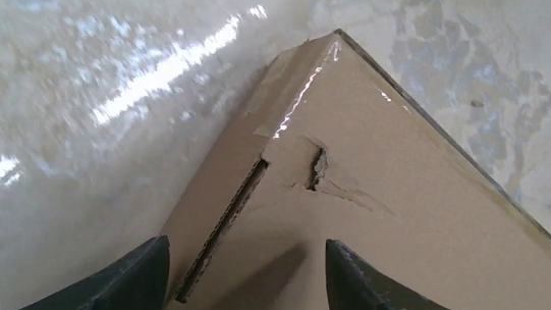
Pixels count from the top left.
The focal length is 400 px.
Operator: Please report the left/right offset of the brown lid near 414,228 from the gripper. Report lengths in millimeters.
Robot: 75 millimeters right
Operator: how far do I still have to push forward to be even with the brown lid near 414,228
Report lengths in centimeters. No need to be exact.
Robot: 2 centimeters
